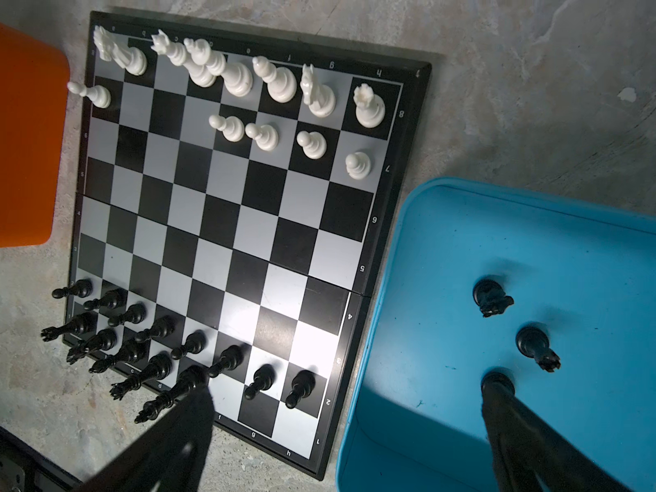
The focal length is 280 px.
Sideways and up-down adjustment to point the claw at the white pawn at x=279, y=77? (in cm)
4.0cm left, then 9.6cm up.

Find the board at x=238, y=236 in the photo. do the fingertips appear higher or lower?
Lower.

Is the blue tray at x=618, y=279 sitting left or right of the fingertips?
Right.

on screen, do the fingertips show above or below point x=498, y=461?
Above.

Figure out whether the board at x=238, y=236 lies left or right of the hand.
Left.

